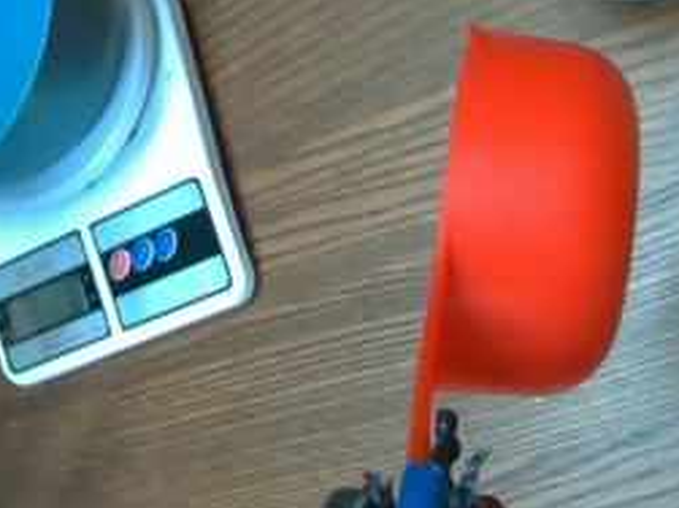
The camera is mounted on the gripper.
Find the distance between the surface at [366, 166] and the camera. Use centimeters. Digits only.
40.3
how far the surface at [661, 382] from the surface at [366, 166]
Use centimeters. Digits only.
16.0
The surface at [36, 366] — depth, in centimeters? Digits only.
46.5
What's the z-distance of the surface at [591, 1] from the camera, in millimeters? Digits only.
359
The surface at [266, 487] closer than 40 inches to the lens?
Yes.
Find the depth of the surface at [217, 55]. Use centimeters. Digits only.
44.6
